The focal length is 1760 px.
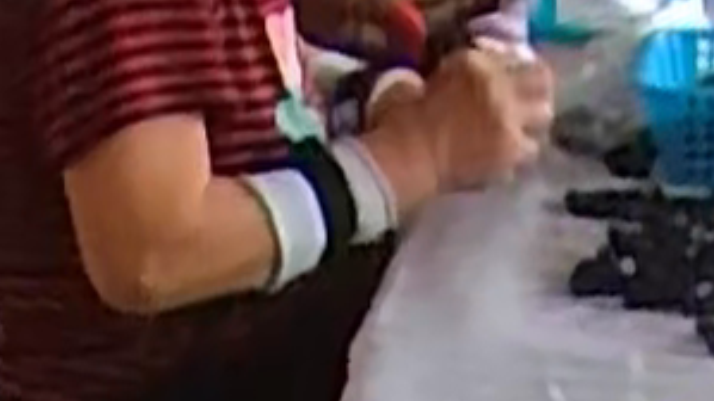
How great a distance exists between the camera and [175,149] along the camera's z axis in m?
1.03

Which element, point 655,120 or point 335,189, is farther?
point 655,120

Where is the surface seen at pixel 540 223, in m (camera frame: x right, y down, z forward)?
(0.127, 0.016, 1.216)

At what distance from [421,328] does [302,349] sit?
0.19 meters

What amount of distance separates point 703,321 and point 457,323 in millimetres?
140

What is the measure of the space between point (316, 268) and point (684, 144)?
11.21 inches

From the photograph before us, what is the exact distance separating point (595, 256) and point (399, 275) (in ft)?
0.41

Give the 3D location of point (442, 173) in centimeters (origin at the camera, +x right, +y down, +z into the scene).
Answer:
(5.9, -1.9, 120.0)

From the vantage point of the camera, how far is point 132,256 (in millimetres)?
1041

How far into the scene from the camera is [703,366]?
93.2 centimetres

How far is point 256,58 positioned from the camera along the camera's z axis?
4.375 feet

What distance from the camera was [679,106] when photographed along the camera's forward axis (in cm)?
127.6

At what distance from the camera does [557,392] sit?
89.0cm

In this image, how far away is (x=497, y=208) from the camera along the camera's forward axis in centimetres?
122.2

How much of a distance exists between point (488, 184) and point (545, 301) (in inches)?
7.32

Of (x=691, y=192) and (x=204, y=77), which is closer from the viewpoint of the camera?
(x=691, y=192)

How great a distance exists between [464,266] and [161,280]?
19.8 cm

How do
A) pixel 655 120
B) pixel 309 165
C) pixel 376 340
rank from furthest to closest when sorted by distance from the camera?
1. pixel 655 120
2. pixel 309 165
3. pixel 376 340

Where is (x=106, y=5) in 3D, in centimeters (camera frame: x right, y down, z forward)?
(-18.8, -14.6, 131.6)

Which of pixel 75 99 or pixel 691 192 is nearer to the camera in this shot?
pixel 691 192

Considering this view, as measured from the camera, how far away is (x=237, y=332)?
3.916 feet

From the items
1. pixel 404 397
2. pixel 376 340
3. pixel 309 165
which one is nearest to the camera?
pixel 404 397

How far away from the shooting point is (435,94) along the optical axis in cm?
117.6
